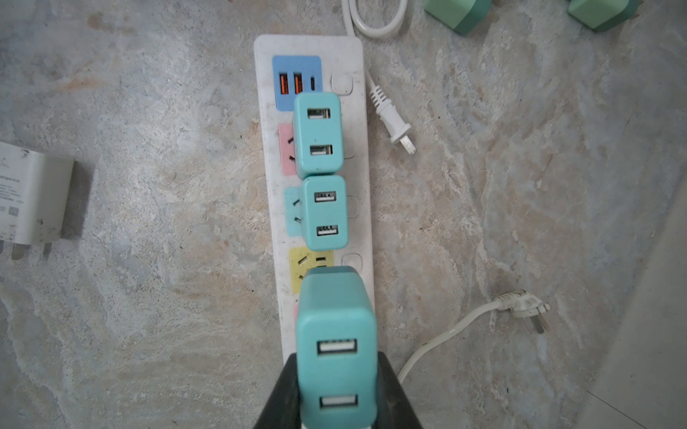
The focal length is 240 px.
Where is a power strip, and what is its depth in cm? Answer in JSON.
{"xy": [320, 60], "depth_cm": 18.1}
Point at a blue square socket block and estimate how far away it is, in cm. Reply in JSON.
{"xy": [297, 70], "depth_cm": 17.9}
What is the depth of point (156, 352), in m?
0.212
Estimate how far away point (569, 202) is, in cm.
27.5
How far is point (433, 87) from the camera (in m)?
0.233
